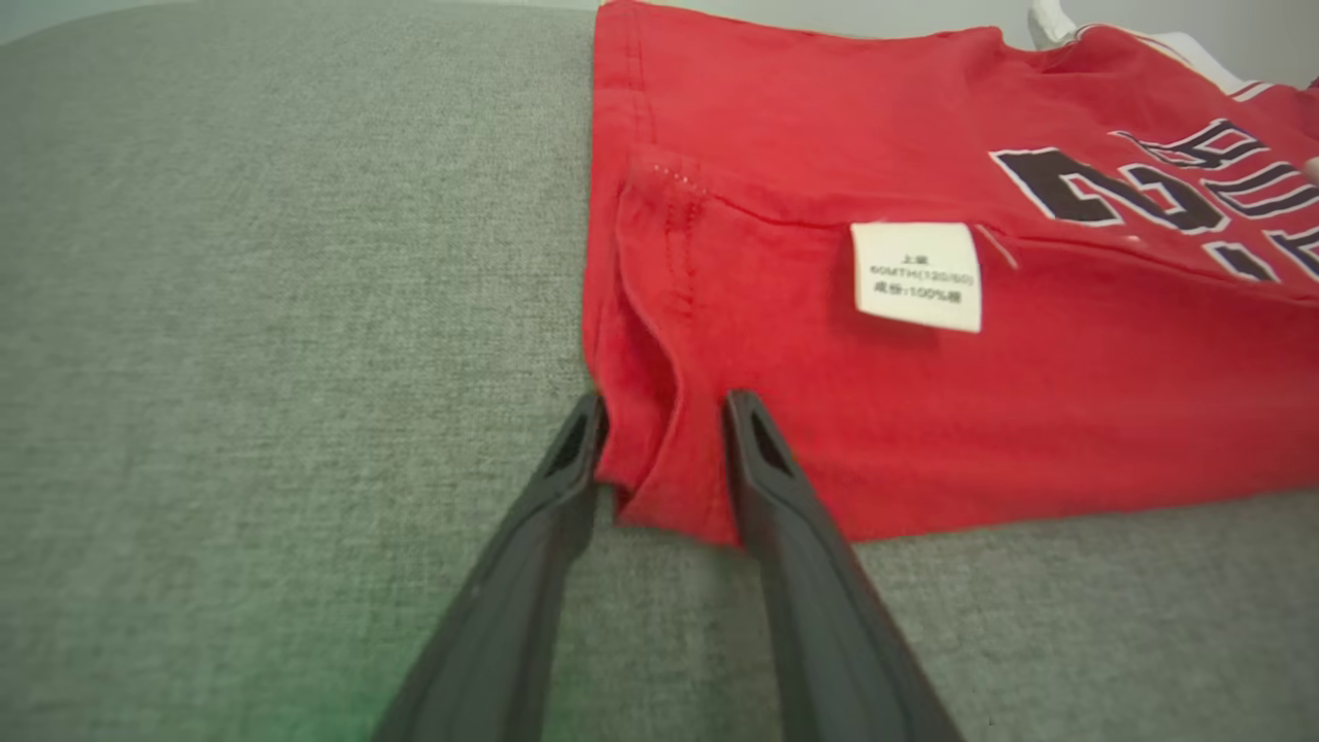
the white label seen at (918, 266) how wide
~0.027 metres
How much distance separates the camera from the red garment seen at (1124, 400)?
~0.110 metres
